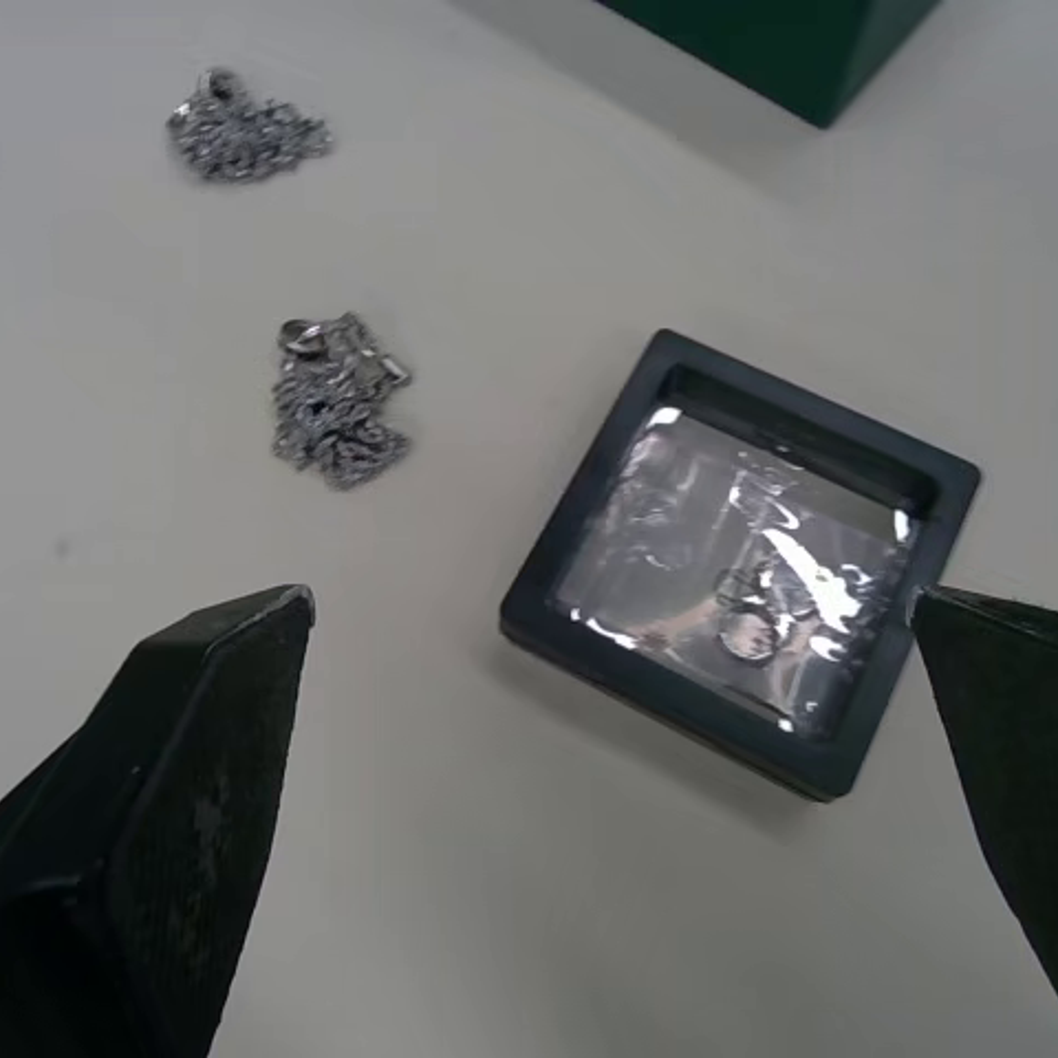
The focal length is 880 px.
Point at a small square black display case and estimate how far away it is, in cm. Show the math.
Location: (856, 452)
Edge pixels: (663, 722), (825, 398)
Apparent size = sqrt((825 - 663)^2 + (722 - 398)^2) = 362 px
True size: about 7.1 cm
Distance from the camera = focal length * true size / apparent size = 880 * 7.1 / 362 = 17.3 cm
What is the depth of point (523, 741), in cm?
16.6
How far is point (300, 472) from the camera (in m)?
0.188
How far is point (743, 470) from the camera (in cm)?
18.1
